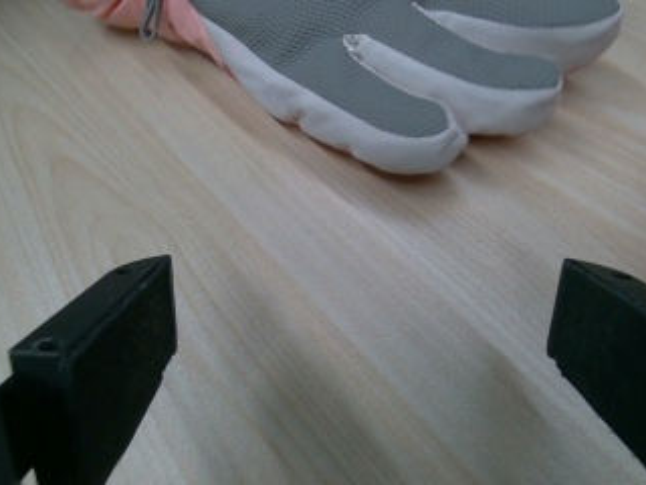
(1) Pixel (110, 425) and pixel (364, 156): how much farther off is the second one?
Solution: ~77 mm
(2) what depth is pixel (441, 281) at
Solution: ~129 mm
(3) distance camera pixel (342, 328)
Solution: ~126 mm
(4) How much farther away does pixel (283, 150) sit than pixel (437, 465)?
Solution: ~53 mm
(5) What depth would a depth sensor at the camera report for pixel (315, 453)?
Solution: ~111 mm
